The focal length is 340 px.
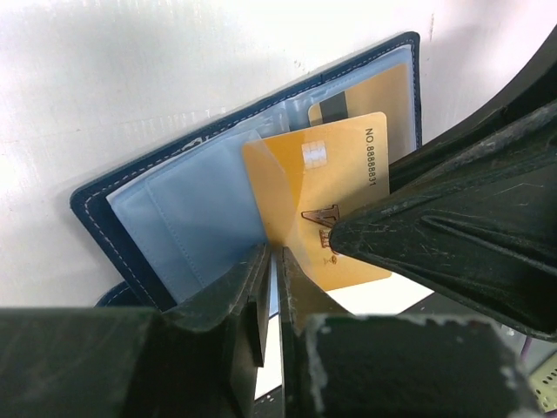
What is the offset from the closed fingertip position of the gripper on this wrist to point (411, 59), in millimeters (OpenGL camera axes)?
(63, 85, -4)

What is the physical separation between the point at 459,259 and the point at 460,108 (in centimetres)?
11.6

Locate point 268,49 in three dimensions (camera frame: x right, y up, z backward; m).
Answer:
(-0.005, 0.059, -0.122)

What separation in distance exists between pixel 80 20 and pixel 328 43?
8.6cm

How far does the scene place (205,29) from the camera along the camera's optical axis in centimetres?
10.8

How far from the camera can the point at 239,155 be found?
0.127 metres

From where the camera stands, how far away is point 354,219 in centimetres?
12.7

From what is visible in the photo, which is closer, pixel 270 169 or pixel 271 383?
pixel 270 169

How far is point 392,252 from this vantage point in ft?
0.411

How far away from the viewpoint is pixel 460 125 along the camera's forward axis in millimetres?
139

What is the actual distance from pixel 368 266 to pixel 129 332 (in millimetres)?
141

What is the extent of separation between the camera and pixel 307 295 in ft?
0.289

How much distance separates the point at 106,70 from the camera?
0.098m

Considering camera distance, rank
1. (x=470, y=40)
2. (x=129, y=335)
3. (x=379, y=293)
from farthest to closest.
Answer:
(x=379, y=293) > (x=470, y=40) > (x=129, y=335)

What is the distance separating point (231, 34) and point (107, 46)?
3.9 cm

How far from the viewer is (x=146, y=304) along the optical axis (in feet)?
0.419

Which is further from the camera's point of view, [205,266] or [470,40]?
[470,40]

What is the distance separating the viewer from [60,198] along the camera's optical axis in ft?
0.343

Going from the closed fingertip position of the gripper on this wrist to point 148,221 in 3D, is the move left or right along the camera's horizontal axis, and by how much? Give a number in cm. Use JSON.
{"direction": "left", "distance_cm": 4.1}

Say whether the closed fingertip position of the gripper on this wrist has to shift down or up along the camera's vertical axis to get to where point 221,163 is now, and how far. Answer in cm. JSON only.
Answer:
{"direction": "up", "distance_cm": 3.4}

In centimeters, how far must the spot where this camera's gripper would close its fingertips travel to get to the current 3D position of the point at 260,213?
1.8

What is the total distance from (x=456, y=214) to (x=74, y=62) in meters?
0.126

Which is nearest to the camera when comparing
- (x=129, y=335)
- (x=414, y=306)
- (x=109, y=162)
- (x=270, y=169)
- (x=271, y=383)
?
(x=129, y=335)

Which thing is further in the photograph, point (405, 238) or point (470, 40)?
point (470, 40)

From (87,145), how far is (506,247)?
0.457ft

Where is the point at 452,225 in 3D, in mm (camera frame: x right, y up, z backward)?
(58, -4, -116)

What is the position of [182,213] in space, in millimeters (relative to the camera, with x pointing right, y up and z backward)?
(-36, -1, -122)
